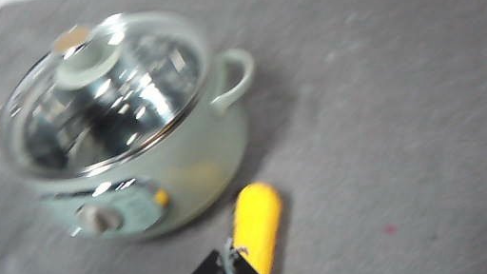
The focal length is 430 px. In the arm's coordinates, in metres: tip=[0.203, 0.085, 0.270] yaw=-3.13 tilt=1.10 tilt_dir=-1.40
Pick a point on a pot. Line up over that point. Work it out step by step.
Pot: pixel (123, 127)
Going straight down, the gripper lands: below the image
Error right in the image ≈ -0.202 m
Error up in the image ≈ 0.330 m
Image right, in the arm's axes = (cos(yaw), sin(yaw)) = (cos(-3.13), sin(-3.13)) = (-1.000, -0.012)
Image up, in the arm's axes = (-sin(yaw), cos(yaw)) = (0.012, -1.000)
Move = error right × image right + error up × image up = -0.202 × (-1.000, -0.012) + 0.330 × (0.012, -1.000) = (0.206, -0.328) m
Goal = tip + move = (0.203, 0.085) + (0.206, -0.328) = (0.409, -0.243) m
Distance to move = √(0.206² + (-0.328)²) = 0.387 m
Lined up before moving (within 0.02 m)? 0.387 ≥ 0.02, so no
